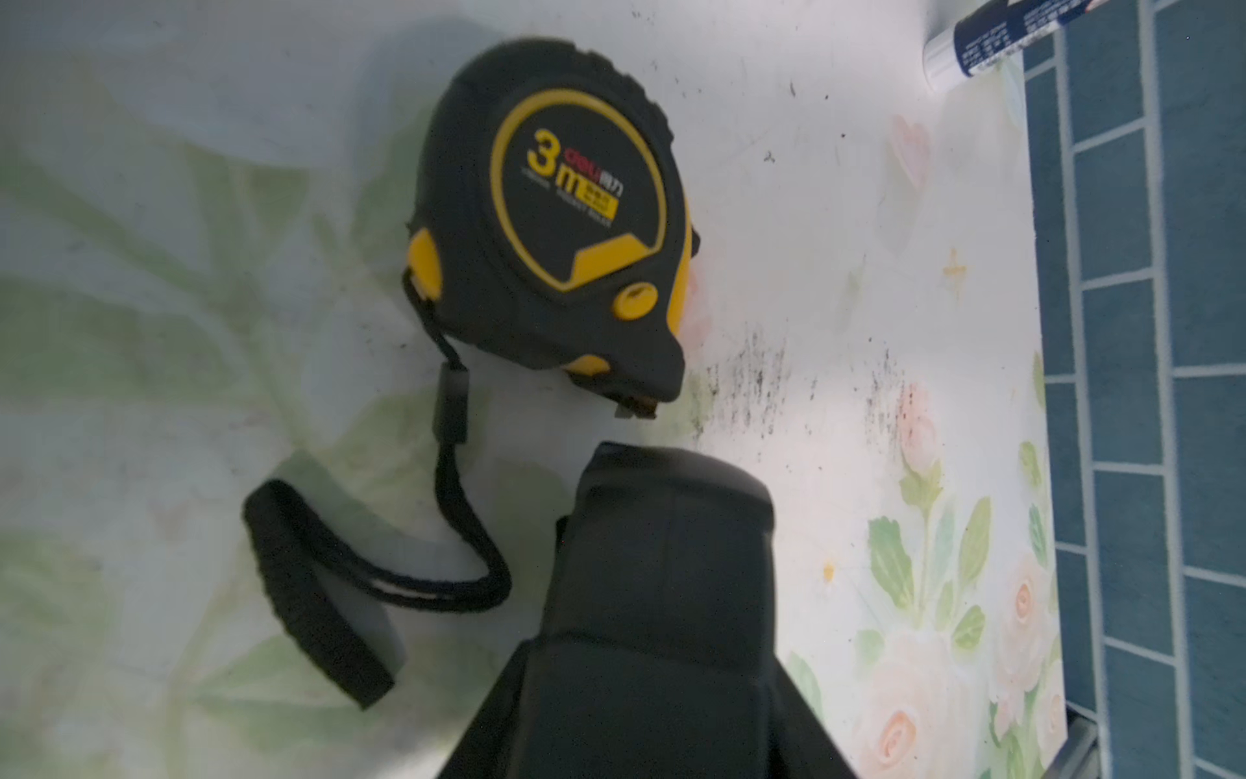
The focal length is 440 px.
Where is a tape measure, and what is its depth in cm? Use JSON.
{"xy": [555, 241], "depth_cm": 8.7}
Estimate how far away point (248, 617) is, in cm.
8.8
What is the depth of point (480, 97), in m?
0.080
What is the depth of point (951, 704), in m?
0.232
